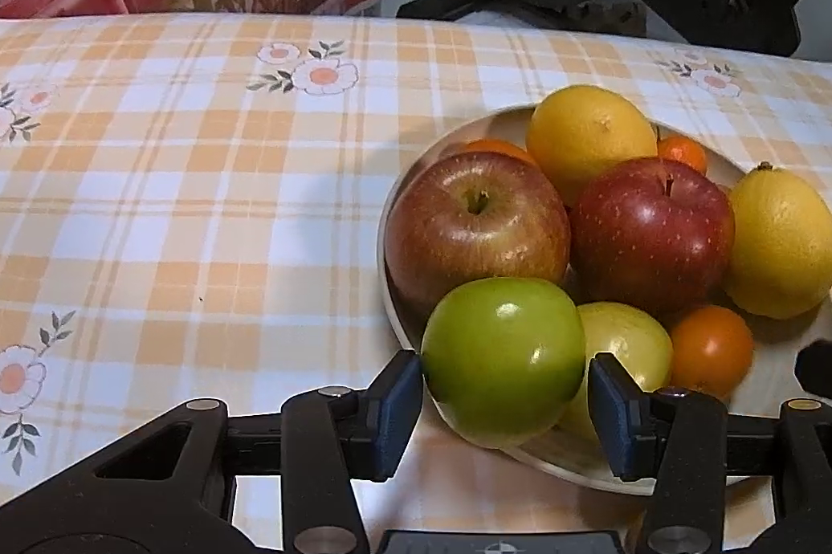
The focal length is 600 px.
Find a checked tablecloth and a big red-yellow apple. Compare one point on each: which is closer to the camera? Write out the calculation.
Checked tablecloth: pixel (153, 202), depth: about 24.4 cm
Big red-yellow apple: pixel (476, 226), depth: about 19.0 cm
Compare the depths: 19.0 < 24.4
Answer: big red-yellow apple
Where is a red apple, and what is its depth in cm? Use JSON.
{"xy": [651, 226], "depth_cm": 20.4}
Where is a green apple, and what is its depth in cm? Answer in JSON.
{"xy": [504, 359], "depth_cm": 14.0}
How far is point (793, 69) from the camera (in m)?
0.464
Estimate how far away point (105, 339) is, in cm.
19.4
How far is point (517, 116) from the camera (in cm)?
28.9
